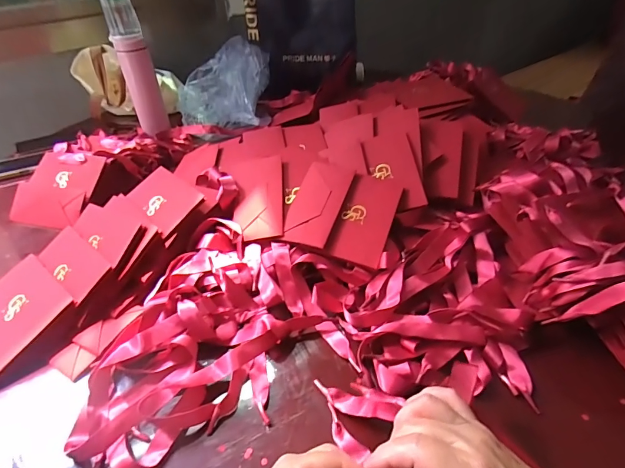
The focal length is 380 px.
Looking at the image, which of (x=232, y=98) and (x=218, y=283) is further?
(x=232, y=98)

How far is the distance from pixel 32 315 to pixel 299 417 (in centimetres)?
34.2

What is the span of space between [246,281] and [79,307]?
195 millimetres

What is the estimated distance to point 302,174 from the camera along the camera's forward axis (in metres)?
0.569

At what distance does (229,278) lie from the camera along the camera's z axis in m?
0.471

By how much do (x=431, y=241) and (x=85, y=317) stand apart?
1.426ft

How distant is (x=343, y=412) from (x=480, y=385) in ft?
0.445

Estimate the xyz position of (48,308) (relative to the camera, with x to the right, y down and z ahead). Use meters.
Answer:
(-0.314, 0.089, 0.454)

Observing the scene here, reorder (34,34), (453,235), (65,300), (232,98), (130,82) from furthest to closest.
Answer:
(34,34), (232,98), (130,82), (453,235), (65,300)

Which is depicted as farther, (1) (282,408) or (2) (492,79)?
(2) (492,79)

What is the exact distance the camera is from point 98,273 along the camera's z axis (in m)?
0.462

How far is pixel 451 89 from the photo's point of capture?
0.829 meters

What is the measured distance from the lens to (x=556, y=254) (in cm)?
43.2

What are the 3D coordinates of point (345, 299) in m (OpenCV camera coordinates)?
(0.040, 0.080, 0.465)

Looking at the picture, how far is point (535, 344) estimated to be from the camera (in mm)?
423

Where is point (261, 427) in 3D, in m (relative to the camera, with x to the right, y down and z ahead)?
(-0.049, 0.184, 0.365)

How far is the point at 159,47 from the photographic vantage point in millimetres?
1173

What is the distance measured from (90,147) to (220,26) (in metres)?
0.715

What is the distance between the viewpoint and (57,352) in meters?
0.437

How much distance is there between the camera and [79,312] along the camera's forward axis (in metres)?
0.447

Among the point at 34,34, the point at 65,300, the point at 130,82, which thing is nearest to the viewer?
the point at 65,300

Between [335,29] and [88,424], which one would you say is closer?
[88,424]

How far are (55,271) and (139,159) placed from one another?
0.325m
